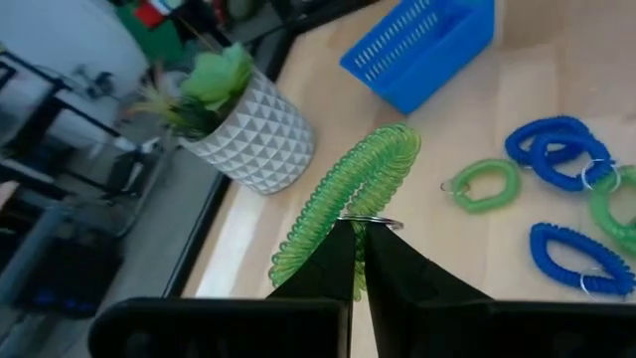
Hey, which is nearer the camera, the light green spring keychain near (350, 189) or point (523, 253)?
the light green spring keychain near (350, 189)

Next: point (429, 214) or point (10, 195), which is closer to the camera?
point (429, 214)

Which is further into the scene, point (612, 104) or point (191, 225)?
point (191, 225)

